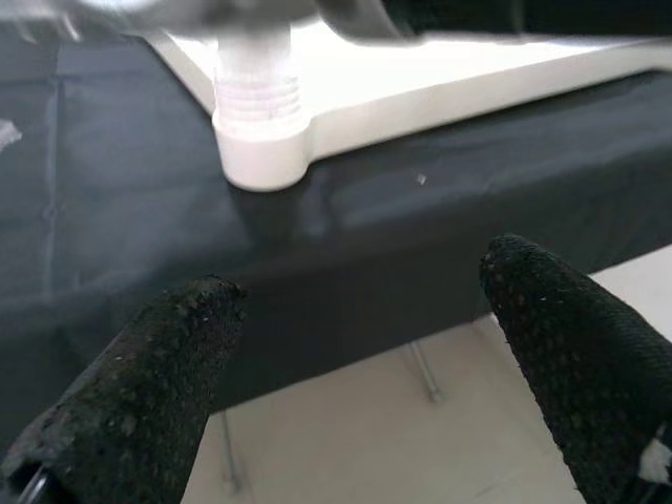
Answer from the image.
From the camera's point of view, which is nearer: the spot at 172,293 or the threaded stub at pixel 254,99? The spot at 172,293
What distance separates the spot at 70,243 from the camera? 21.4cm
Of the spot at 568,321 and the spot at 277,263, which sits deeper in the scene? The spot at 277,263
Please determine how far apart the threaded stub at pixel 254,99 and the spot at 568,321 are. 18.9cm
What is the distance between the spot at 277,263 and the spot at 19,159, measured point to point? 18.0cm
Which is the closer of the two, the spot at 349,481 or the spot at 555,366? The spot at 555,366
